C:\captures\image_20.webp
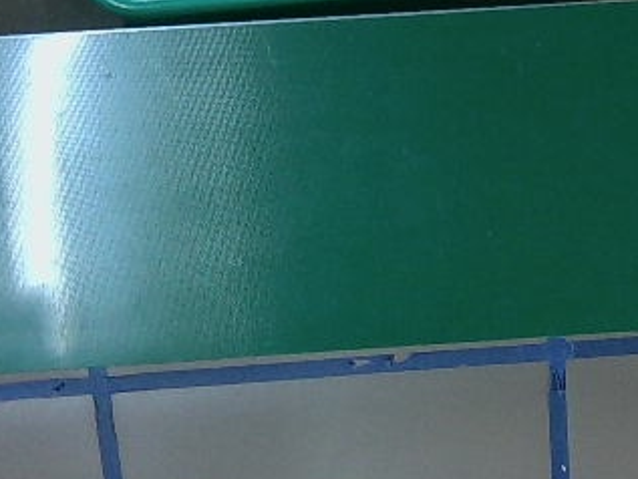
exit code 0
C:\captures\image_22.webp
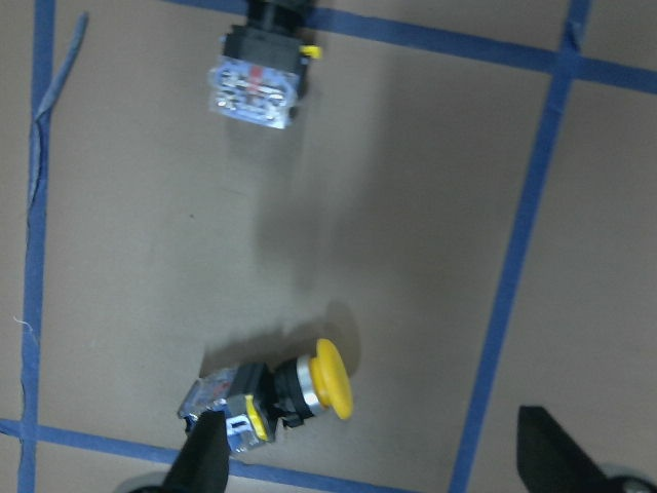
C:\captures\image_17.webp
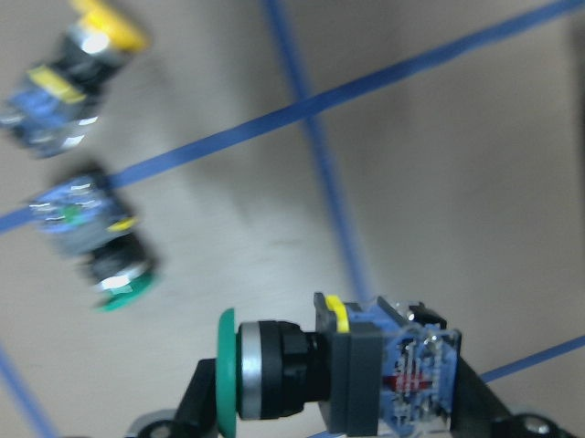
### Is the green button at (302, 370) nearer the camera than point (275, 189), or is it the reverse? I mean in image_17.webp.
The green button at (302, 370)

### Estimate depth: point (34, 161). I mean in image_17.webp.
9.9 in

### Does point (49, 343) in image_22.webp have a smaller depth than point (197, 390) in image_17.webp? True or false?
False

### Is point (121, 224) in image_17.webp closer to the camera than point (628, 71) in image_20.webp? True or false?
True

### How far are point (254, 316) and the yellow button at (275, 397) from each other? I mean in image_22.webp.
1.7 in

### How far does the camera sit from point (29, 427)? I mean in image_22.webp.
10.4 in

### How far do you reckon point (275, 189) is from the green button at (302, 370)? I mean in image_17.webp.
6.0 in

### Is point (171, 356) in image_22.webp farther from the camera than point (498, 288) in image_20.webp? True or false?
False

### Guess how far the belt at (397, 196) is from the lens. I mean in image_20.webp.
16.1 in

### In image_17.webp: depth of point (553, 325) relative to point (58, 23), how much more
3.5 in

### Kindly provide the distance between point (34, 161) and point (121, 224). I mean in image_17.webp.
2.6 in

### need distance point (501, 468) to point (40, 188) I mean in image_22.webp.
11.3 in

